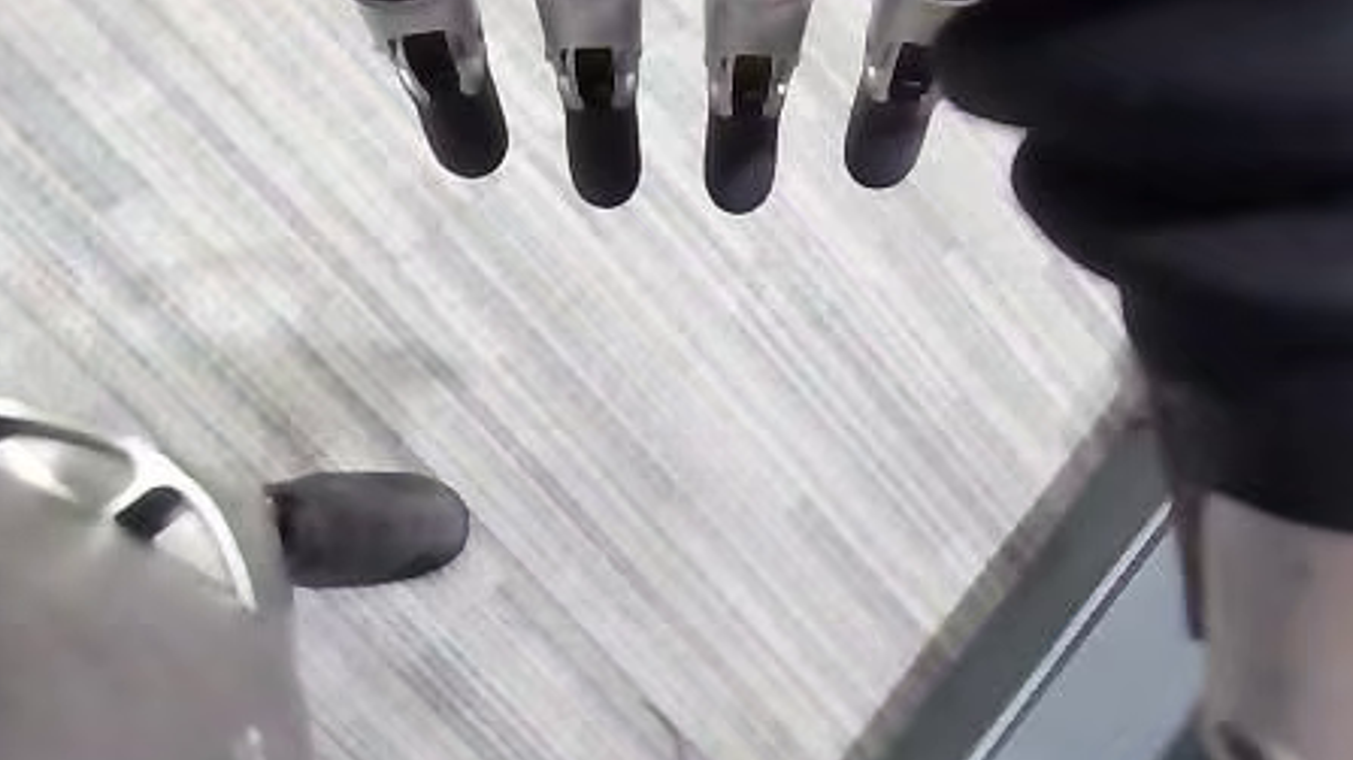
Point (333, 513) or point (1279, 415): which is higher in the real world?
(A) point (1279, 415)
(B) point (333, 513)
(A)
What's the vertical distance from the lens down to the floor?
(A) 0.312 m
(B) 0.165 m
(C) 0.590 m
(C)
